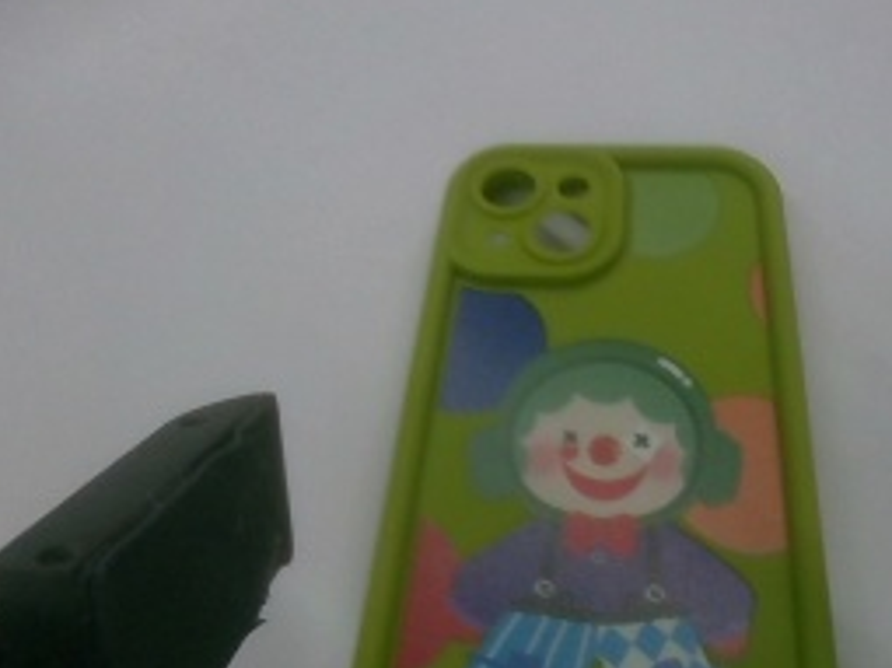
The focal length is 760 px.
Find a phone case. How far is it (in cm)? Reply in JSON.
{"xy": [596, 652], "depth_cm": 12.1}
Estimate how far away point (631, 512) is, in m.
0.133
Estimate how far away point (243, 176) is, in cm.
20.0
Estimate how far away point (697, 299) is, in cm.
15.7
